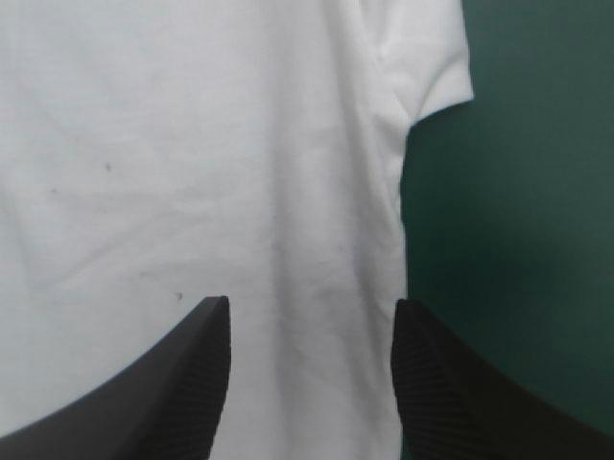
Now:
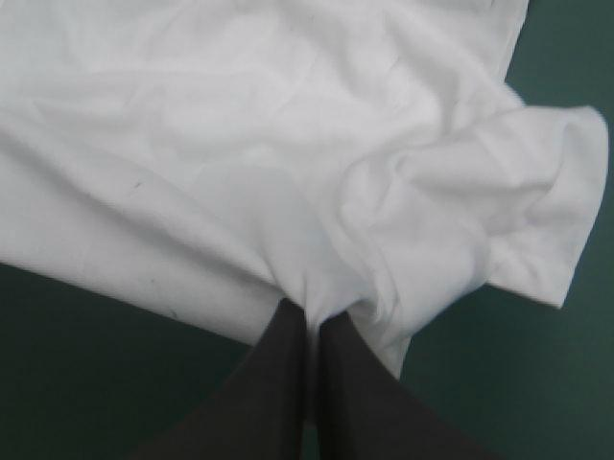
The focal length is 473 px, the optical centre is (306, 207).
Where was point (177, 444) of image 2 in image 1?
on the gripper
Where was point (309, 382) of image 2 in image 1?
on the gripper
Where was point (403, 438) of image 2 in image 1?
on the gripper
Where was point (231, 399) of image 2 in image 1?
on the gripper
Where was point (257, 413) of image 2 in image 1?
on the gripper
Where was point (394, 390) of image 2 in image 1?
on the gripper
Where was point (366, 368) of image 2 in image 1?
on the gripper
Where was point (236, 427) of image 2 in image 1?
on the gripper
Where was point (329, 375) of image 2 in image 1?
on the gripper
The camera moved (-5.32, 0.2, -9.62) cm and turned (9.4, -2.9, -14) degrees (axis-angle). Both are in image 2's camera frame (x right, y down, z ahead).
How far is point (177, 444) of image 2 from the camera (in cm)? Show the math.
Match in image 1: it moves with the camera, so can't triangulate
Estimated depth: about 6.2 cm
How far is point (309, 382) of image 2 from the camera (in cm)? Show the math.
Match in image 1: it moves with the camera, so can't triangulate
Estimated depth: about 10.4 cm
